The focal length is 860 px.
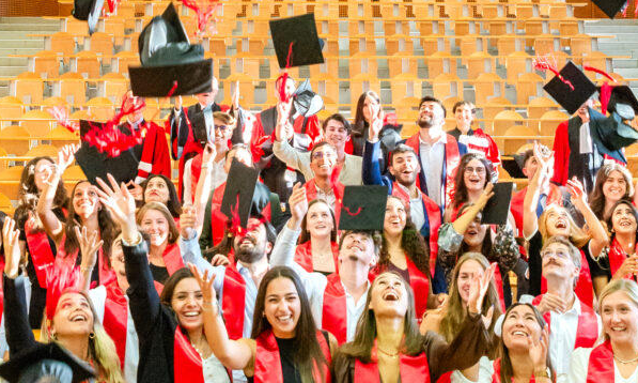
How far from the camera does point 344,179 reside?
387cm

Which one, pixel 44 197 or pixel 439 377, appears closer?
pixel 439 377

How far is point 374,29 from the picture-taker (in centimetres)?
979

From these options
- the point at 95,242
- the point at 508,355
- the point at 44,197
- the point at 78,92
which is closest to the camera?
the point at 508,355

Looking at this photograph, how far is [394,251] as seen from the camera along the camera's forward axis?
3.14 meters

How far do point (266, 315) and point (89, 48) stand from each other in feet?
23.5

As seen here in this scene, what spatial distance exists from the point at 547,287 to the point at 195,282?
4.05 ft

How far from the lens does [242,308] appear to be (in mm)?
2950

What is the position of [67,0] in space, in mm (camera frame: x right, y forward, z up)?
(-3765, 12821, 2857)

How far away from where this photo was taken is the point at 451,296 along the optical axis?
8.90 ft

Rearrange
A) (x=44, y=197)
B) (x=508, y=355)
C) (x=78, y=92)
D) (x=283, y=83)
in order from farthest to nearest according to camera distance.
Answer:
(x=78, y=92) > (x=283, y=83) > (x=44, y=197) > (x=508, y=355)

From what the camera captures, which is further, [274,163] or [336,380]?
[274,163]

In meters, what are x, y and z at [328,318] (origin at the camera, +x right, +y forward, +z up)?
(0.03, 2.79, -0.41)

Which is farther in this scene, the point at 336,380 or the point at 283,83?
the point at 283,83

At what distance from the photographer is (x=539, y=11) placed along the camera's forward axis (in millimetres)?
10535

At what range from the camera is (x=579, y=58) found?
8.48 meters

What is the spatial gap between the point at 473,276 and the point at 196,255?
104 cm

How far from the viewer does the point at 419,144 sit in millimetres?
4104

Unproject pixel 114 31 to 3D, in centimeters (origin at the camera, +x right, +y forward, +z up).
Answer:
(-223, 935, 174)

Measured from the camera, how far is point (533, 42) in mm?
9195

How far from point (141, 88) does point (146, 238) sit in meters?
0.63

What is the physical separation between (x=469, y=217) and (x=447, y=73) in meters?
5.55

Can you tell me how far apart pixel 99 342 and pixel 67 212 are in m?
1.21
